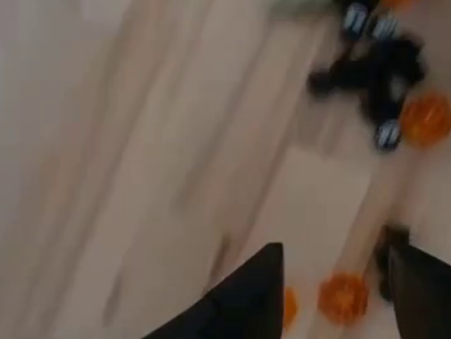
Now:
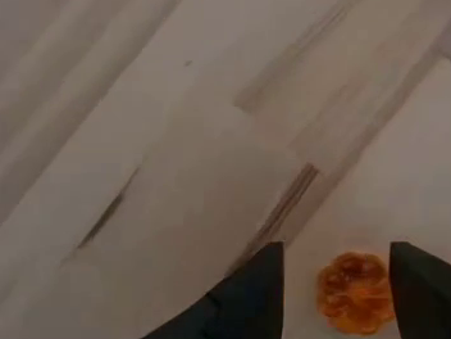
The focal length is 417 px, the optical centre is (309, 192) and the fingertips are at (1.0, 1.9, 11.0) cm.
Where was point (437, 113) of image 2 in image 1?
[297, 179]
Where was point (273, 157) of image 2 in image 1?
[202, 235]
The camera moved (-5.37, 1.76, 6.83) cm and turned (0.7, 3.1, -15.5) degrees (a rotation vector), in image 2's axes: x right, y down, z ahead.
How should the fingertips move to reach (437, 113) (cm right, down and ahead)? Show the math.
In image 1: (297, 179)
Lens distortion: small
Corrected for the turn = (297, 179) rotated by (-0.7, -3.1, 15.5) degrees = (278, 178)
Shift in x = 278 - 437 = -159 px
Pixels from centre = 278 - 309 = -31 px
Depth = (focal length * move right - pixels from centre * move ahead) / shift = (417 * (-5.37) - (-31) * 6.83) / (-159) = (-2239.29 - (-211.73)) / (-159) = -2027.56 / (-159) = 12.8 cm
Right of the camera = (x - centre x) * depth / focal length = (437 - 309) * 12.8 / 417 = 3.9 cm
Down from the camera = (y - centre y) * depth / focal length = (113 - 192) * 12.8 / 417 = -2.4 cm
Offset = (right, down, depth) - fingertips = (3.9, -2.4, 12.8) - (1.0, 1.9, 11.0) = (2.9, -4.3, 1.8) cm
Is that point where the fingertips would close? no
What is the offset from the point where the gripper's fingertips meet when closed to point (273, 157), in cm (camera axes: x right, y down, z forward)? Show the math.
In image 1: (202, 235)
Lens distortion: small
Corrected for the turn = (202, 235) rotated by (-0.7, -3.1, 15.5) degrees = (169, 207)
Shift in x = 169 - 273 = -104 px
Pixels from centre = 169 - 309 = -140 px
Depth = (focal length * move right - pixels from centre * move ahead) / shift = (417 * (-5.37) - (-140) * 6.83) / (-104) = (-2239.29 - (-956.2)) / (-104) = -1283.09 / (-104) = 12.3 cm
Right of the camera = (x - centre x) * depth / focal length = (273 - 309) * 12.3 / 417 = -1.1 cm
Down from the camera = (y - centre y) * depth / focal length = (157 - 192) * 12.3 / 417 = -1.0 cm
Offset = (right, down, depth) - fingertips = (-1.1, -1.0, 12.3) - (1.0, 1.9, 11.0) = (-2.1, -2.9, 1.3) cm
Is that point where the fingertips would close? no
